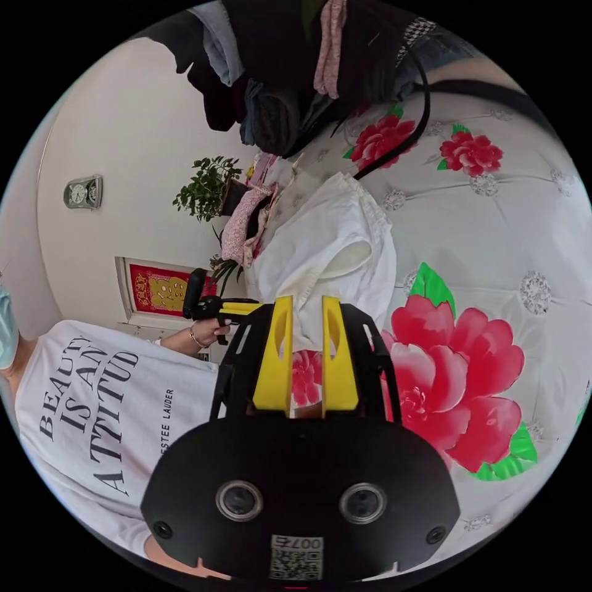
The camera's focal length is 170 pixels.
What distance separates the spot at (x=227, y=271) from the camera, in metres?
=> Close to 1.77 m.
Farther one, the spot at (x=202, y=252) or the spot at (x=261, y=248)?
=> Looks like the spot at (x=202, y=252).
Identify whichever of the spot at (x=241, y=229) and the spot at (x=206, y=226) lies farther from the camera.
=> The spot at (x=206, y=226) sits farther back.
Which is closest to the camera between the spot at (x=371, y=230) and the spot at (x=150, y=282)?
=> Should be the spot at (x=371, y=230).
